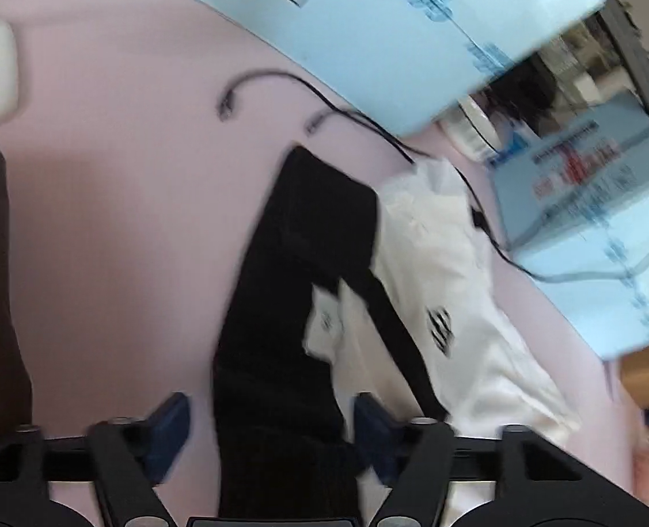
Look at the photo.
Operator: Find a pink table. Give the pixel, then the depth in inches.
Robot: <113, 142>, 8.2 inches
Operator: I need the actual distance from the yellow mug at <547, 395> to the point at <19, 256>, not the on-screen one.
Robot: No yellow mug in view, so I can't say.
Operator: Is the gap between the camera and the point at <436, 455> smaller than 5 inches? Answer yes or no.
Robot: Yes.
